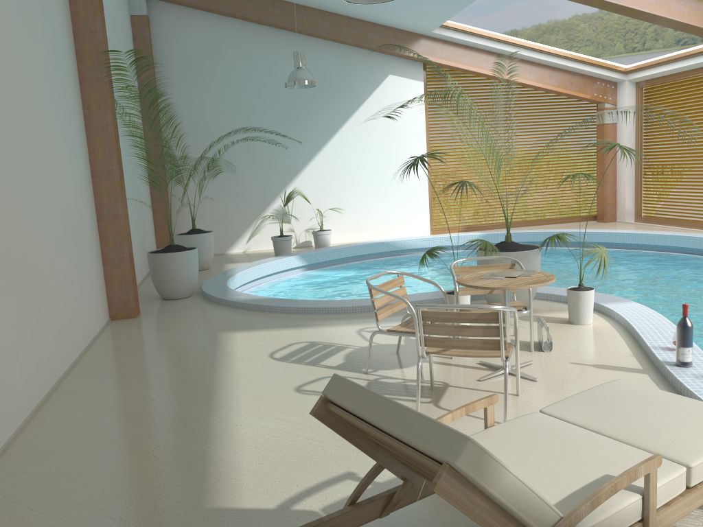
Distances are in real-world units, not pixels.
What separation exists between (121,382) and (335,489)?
256 cm

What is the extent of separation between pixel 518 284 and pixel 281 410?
183cm

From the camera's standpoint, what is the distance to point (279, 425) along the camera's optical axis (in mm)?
3856

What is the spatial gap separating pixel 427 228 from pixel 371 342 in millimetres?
8856

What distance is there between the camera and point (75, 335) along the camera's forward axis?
559cm

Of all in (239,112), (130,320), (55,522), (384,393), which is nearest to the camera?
(55,522)

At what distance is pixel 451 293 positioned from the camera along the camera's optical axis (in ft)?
19.2

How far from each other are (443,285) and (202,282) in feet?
12.1

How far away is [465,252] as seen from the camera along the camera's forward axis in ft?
40.4

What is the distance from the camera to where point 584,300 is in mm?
5613

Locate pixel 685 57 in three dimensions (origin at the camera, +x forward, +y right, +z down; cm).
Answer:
(1120, 615, -378)

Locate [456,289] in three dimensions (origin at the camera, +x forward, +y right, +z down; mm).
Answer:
(4962, 853, 210)

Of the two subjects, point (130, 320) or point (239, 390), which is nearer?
point (239, 390)

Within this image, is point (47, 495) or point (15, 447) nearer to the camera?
point (47, 495)

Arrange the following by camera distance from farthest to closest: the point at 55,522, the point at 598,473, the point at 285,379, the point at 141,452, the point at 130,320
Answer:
the point at 130,320 > the point at 285,379 > the point at 141,452 > the point at 55,522 > the point at 598,473

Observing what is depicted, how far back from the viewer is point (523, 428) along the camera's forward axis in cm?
259

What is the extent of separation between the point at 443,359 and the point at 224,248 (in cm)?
832

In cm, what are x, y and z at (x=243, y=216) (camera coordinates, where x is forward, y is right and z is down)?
(1246, -221, -96)

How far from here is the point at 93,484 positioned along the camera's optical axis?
3.25 m

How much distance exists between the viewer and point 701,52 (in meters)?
10.8

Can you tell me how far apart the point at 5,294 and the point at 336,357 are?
2516 millimetres

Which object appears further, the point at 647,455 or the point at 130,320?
the point at 130,320

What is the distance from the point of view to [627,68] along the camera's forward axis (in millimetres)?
12765
